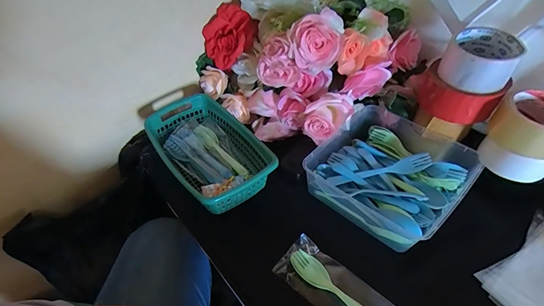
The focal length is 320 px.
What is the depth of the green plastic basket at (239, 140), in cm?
57.2
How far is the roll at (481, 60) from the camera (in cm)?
45.3
